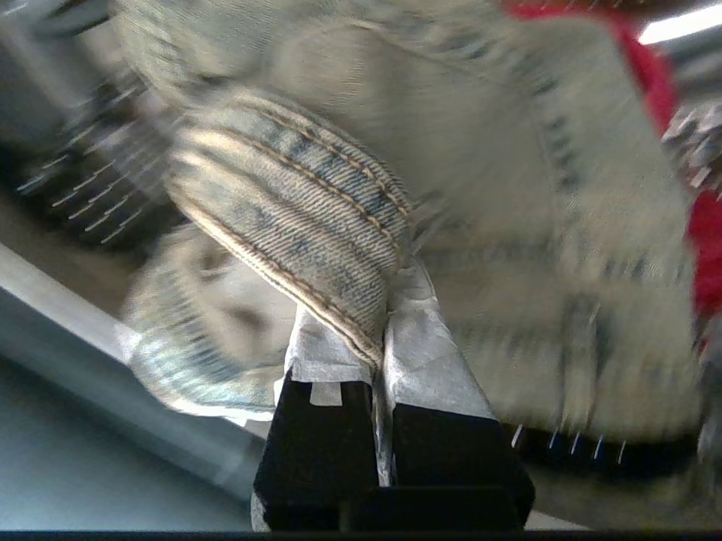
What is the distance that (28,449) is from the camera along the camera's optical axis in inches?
6.37

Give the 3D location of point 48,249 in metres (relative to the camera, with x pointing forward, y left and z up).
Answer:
(0.185, 0.127, 0.009)

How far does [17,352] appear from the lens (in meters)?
0.17

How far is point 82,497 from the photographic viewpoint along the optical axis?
0.16 meters

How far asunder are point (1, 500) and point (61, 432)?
0.03m

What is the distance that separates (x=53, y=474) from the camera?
0.534 ft

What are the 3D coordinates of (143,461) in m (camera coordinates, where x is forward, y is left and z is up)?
(0.177, 0.083, -0.073)

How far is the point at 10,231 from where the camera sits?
177mm

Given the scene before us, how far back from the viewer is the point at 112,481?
17.0 cm

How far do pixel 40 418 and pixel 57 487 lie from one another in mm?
26

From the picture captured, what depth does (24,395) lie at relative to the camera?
0.17 m

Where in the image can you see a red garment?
(718, 247)

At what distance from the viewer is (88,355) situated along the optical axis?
0.588 feet

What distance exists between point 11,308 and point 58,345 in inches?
0.85

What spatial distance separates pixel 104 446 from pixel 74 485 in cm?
1.6
